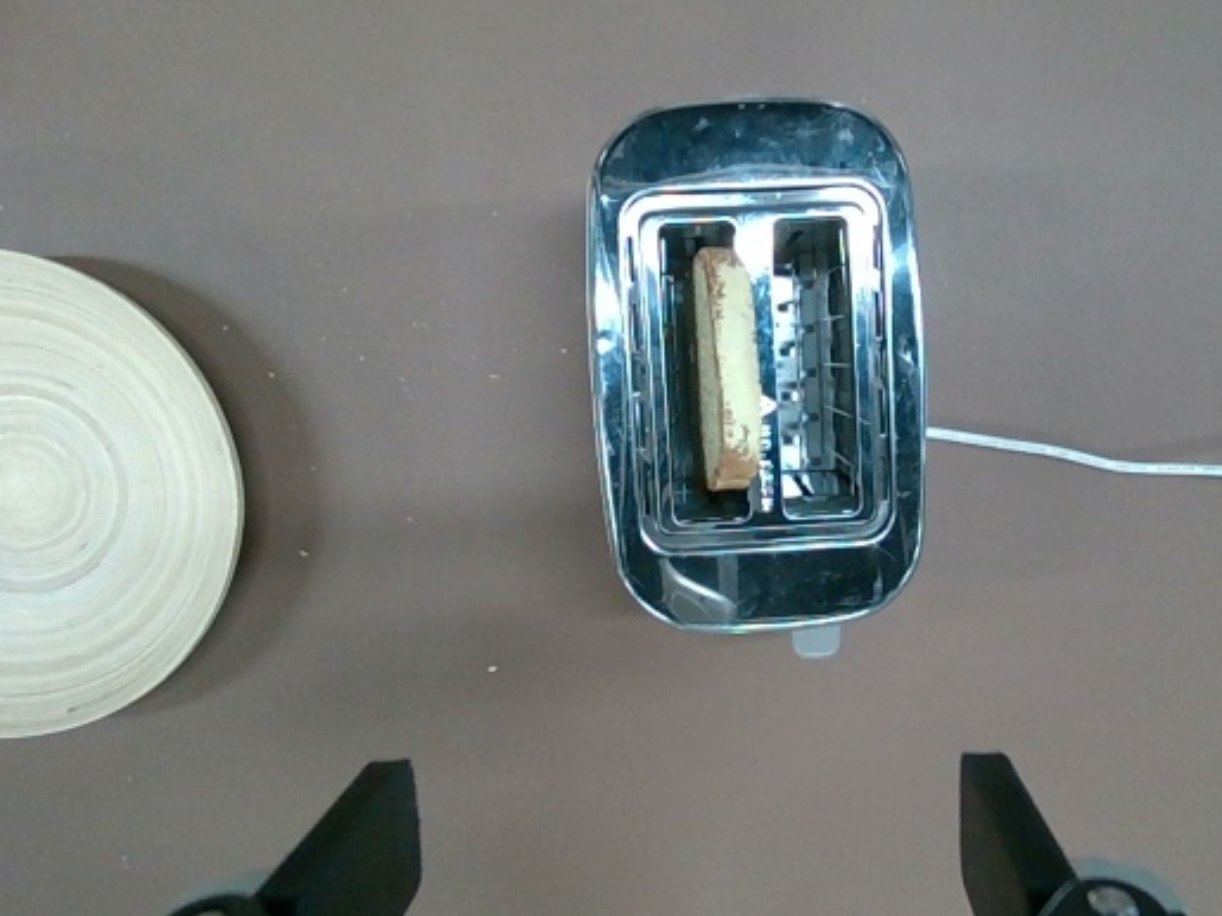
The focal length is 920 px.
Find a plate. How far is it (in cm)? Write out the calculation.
Location: (115, 492)
Endpoints: (113, 293), (113, 710)
Size in the image = 710 − 293 = 417 px
Actual size ≈ 26.6 cm
Distance = focal length × actual size ÷ size in the image = 920 × 26.6 ÷ 417 = 58.7 cm
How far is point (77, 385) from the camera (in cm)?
57.2
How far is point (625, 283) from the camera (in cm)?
42.0
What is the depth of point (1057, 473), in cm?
62.0
